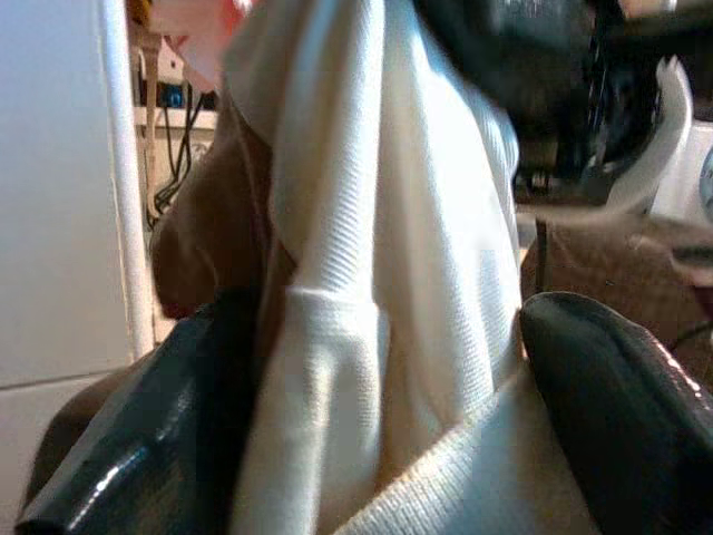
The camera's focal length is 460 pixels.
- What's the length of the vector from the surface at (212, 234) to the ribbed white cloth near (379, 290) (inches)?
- About 1.6 in.
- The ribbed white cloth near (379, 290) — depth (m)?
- About 0.077 m.
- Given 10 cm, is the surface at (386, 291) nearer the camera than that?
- Yes.
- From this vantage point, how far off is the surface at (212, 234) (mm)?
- About 96 mm.
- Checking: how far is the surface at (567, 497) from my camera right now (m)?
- About 0.071 m.
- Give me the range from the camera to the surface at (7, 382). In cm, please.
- About 24.1 cm.
